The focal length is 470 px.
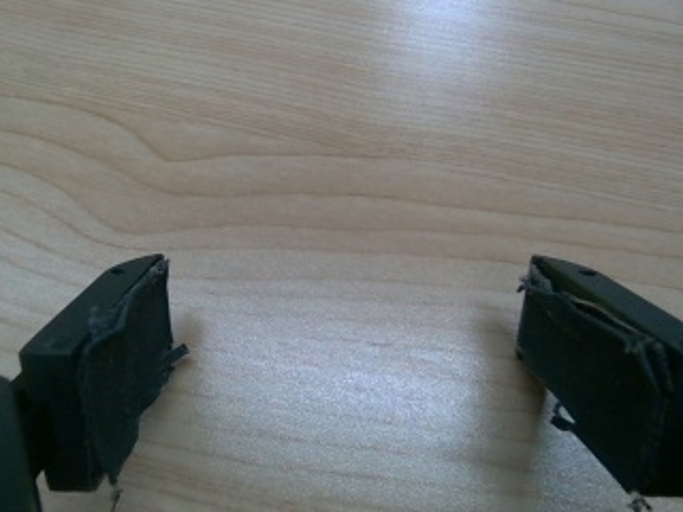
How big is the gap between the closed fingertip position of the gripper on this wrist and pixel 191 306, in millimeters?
39

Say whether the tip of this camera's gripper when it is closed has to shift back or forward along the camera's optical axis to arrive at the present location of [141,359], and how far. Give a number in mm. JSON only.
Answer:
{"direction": "back", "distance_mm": 31}

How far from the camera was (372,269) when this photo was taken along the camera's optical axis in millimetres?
128

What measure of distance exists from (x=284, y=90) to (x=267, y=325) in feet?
0.276

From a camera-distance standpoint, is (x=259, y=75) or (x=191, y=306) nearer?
(x=191, y=306)

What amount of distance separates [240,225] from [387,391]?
0.061 metres

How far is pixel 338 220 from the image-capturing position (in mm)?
135

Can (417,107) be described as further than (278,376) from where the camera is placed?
Yes

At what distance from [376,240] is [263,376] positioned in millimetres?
49

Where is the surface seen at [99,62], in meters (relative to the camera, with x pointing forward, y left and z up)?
(0.157, 0.086, 0.069)

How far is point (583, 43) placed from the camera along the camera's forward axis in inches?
6.98

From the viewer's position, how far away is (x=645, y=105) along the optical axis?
16.6 cm

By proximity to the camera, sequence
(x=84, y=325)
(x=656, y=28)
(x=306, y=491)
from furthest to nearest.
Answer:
1. (x=656, y=28)
2. (x=306, y=491)
3. (x=84, y=325)

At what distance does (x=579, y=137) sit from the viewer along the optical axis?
0.157 metres

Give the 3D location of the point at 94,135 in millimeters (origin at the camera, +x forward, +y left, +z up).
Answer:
(143, 79, 39)

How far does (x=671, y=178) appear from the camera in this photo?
152mm

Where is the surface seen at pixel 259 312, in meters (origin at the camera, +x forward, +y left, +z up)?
(0.118, 0.021, -0.015)

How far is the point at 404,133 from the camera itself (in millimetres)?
152

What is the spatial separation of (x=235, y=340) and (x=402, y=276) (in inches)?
1.87

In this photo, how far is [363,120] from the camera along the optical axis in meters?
0.153

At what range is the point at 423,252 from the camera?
0.132m

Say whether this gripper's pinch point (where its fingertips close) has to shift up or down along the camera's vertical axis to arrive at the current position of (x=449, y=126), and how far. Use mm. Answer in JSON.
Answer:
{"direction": "up", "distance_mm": 49}

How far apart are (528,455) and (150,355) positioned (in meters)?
0.084

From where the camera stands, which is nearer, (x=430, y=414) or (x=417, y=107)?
(x=430, y=414)

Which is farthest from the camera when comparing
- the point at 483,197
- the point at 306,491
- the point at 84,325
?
the point at 483,197

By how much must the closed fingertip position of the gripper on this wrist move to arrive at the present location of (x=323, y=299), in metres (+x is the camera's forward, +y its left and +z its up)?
(0.009, 0.005, -0.005)

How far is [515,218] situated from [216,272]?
3.44 inches
